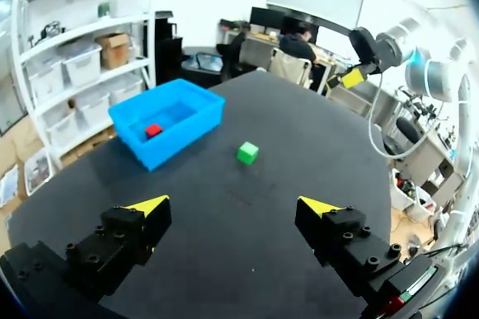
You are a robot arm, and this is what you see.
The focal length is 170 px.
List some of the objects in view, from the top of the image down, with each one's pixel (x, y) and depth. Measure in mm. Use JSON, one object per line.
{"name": "black computer monitor", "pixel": [265, 17], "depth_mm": 2579}
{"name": "cardboard box", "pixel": [115, 51], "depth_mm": 972}
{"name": "beige chair", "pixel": [297, 71], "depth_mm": 1691}
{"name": "white plastic bin", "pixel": [122, 88], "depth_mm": 1237}
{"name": "white plastic bin", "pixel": [93, 105], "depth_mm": 1026}
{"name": "blue plastic bin", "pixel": [185, 111], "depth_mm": 462}
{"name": "red cube", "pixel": [152, 131], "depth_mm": 340}
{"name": "green cube", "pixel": [247, 153], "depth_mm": 340}

